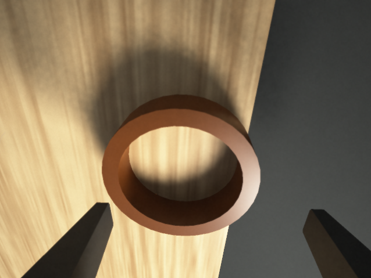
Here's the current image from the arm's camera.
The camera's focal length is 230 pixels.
The point at (241,205) appears at a camera distance of 147 mm.
Comparing how far the point at (189,264) and the point at (58,96) are from the camera, the nearer is the point at (58,96).
The point at (241,205) and the point at (280,182) sit about 41 mm from each other.
The estimated distance from the point at (247,271) to the point at (88,205) is 160 mm.
The point at (247,271) has a depth from the camera of 221 mm.
In this image, the depth of the point at (88,205) is roughly 189 mm.
In camera coordinates, the point at (280,182) has a depth of 169 mm.
